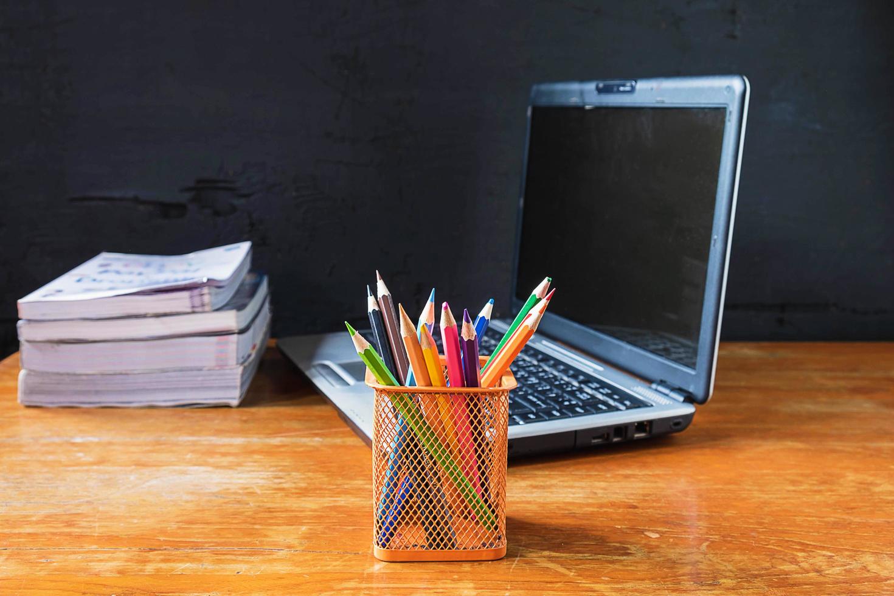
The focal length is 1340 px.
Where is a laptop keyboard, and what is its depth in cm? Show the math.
Position in the image: (555, 388)
Endpoints: (439, 346), (650, 405)
Apparent size = sqrt((650 - 439)**2 + (405 - 346)**2) = 219 px
Real size ~ 16.5 cm
Distance = focal length * real size / apparent size = 1340 * 16.5 / 219 = 101.0 cm
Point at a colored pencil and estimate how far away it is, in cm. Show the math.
Position in the image: (423, 430)
Endpoints: (346, 323), (494, 528)
Apparent size = sqrt((494 - 346)**2 + (528 - 323)**2) = 253 px
Real size ~ 15.0 cm
Distance = focal length * real size / apparent size = 1340 * 15.0 / 253 = 79.4 cm
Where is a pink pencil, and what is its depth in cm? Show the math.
Position in the image: (458, 400)
Endpoints: (444, 302), (478, 493)
Apparent size = sqrt((478 - 444)**2 + (493 - 302)**2) = 194 px
Real size ~ 11.5 cm
Distance = focal length * real size / apparent size = 1340 * 11.5 / 194 = 79.4 cm
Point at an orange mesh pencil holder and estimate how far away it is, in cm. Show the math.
Position in the image: (440, 472)
Endpoints: (435, 559), (445, 388)
Apparent size = sqrt((445 - 435)**2 + (559 - 388)**2) = 171 px
Real size ~ 10.2 cm
Distance = focal length * real size / apparent size = 1340 * 10.2 / 171 = 79.9 cm
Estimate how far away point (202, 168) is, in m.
1.304
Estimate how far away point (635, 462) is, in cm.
95.4
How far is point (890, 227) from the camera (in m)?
1.355
